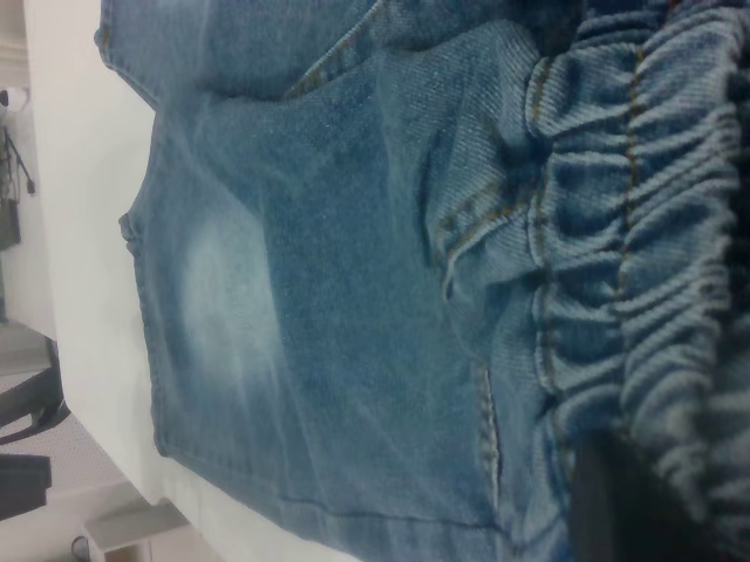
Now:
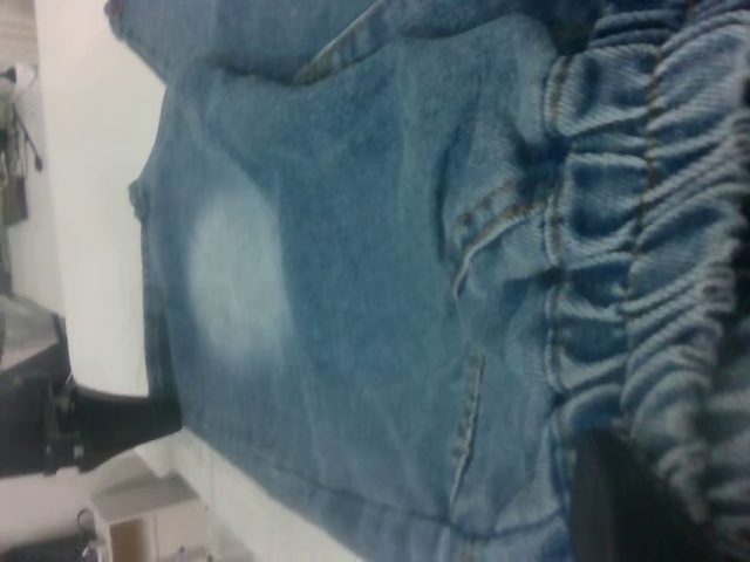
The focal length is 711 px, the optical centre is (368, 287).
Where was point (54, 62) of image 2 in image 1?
[46, 85]
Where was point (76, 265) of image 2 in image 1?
[69, 287]
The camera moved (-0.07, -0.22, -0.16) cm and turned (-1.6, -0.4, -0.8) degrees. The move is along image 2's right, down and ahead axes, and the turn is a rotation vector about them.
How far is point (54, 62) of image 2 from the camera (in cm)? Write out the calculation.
In image 1: (46, 85)
Lens distortion: small
With the camera's turn undone = (46, 85) rotated by (1.6, 0.4, 0.8) degrees = (52, 60)
Parallax in x = 52 - 54 = -2 px, too small to triangulate
Depth ≈ 74.8 cm
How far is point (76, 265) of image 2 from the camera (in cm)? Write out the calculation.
In image 1: (69, 287)
Lens distortion: small
With the camera's turn undone = (69, 287) rotated by (1.6, 0.4, 0.8) degrees = (75, 263)
Parallax in y = 263 - 265 = -2 px, too small to triangulate
Depth ≈ 78.2 cm
